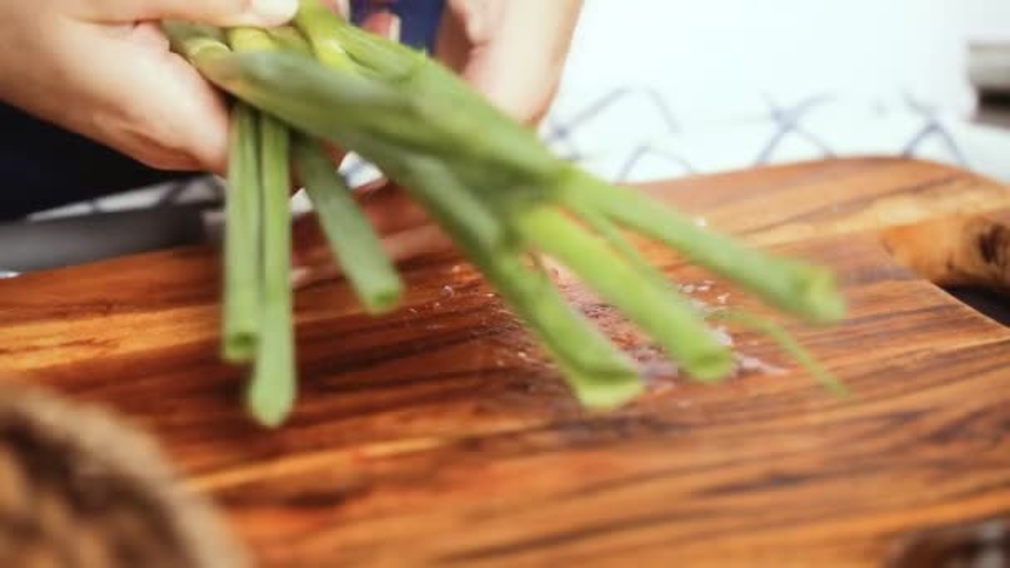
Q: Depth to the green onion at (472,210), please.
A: About 56.1cm.
